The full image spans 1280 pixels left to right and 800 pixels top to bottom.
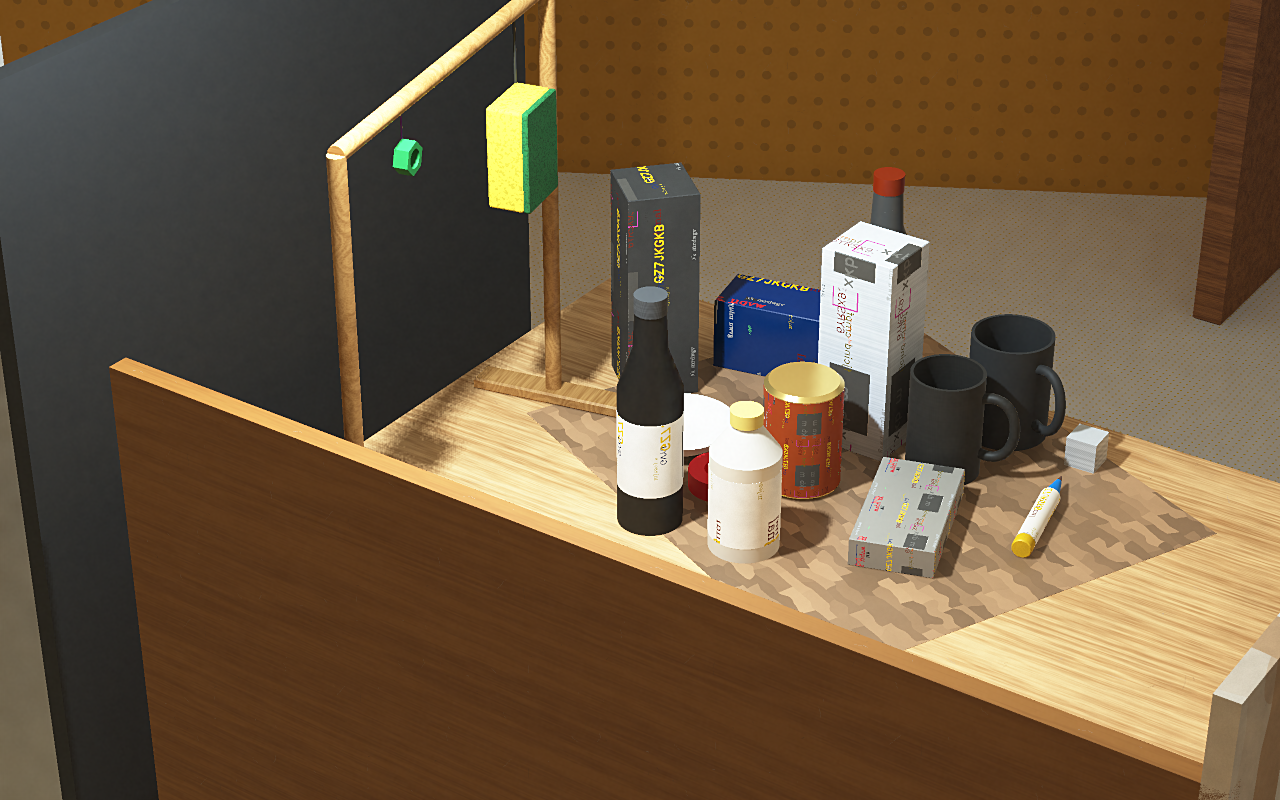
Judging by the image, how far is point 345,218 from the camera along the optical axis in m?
2.077

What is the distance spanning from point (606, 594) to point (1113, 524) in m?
0.624

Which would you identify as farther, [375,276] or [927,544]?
[375,276]

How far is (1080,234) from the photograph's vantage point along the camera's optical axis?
4.964m

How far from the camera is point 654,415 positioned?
231.2 cm

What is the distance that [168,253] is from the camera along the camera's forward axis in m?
2.395

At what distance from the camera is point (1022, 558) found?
7.690 ft

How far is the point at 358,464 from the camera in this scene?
206.9 cm

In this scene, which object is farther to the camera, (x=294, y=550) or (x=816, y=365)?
(x=816, y=365)

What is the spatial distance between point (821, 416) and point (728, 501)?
13.5 centimetres

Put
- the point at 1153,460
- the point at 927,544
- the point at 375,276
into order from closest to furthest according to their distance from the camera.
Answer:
the point at 927,544, the point at 1153,460, the point at 375,276

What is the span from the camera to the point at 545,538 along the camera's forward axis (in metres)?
1.981

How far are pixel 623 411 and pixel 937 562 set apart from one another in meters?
0.309

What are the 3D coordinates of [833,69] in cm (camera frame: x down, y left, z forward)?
(-63.4, -37.1, 504.0)

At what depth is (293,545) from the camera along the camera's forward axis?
2158mm

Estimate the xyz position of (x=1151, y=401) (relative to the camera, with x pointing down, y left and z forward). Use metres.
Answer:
(0.003, -0.861, 4.421)

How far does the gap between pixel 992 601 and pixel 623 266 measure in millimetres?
507
